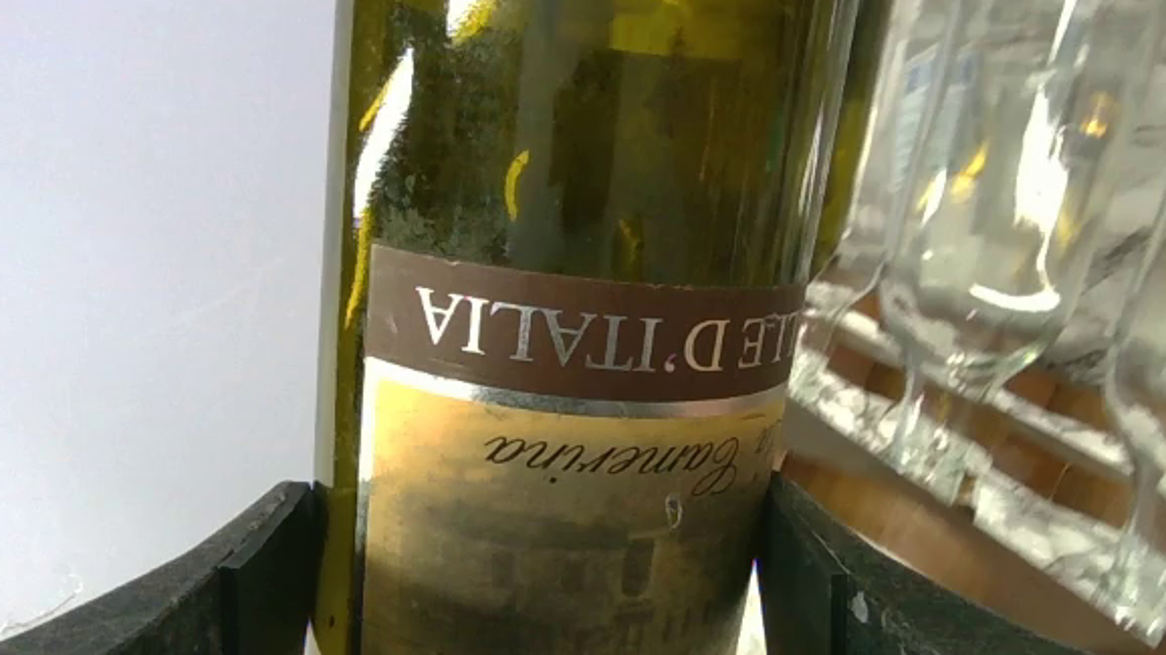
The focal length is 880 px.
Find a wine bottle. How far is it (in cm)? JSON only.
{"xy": [575, 248], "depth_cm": 10.2}
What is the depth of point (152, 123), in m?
0.71
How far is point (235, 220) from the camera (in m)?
0.74
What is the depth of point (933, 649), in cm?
7.6
